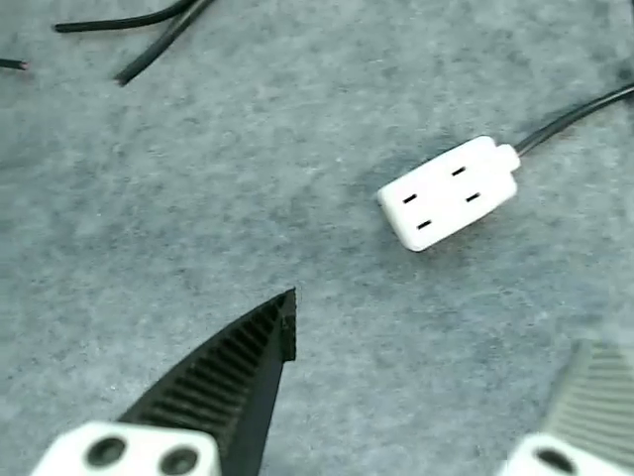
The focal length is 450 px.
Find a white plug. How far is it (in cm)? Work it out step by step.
Pixel: (461, 185)
Opposite edges: (391, 225), (517, 154)
Size in the image = sqrt((517 - 391)**2 + (225 - 154)**2) = 145 px
Physical size ~ 5.8 cm
Depth = focal length * physical size / size in the image = 450 * 5.8 / 145 = 18.0 cm
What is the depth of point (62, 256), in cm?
21.3
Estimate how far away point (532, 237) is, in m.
0.193
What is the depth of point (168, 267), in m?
0.208
